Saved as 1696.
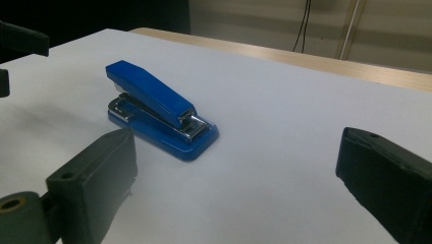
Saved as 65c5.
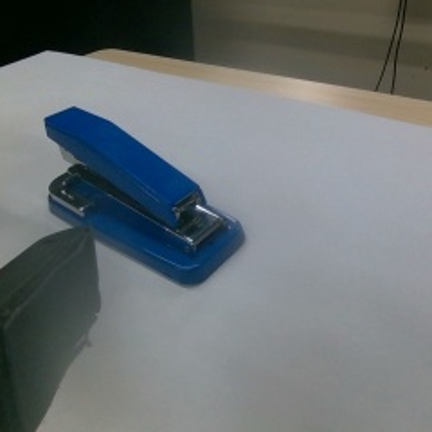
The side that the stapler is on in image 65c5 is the left.
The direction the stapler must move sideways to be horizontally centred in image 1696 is right.
